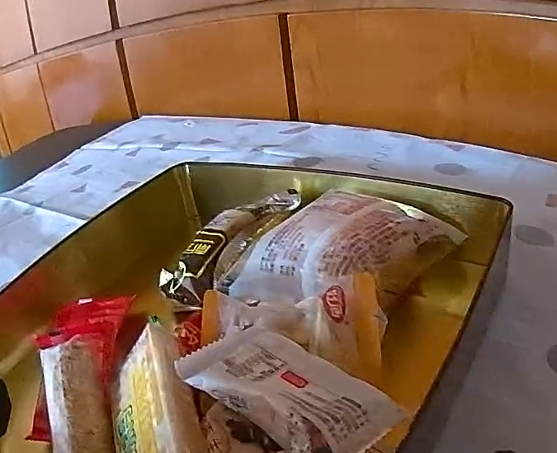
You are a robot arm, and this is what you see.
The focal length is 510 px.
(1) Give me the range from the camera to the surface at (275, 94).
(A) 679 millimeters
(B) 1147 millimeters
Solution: A
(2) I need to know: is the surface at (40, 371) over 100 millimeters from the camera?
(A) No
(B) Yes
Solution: B
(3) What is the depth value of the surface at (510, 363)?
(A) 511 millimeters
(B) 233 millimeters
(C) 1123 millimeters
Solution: B
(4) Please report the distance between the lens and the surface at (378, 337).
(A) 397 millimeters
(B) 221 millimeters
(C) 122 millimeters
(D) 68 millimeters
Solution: B
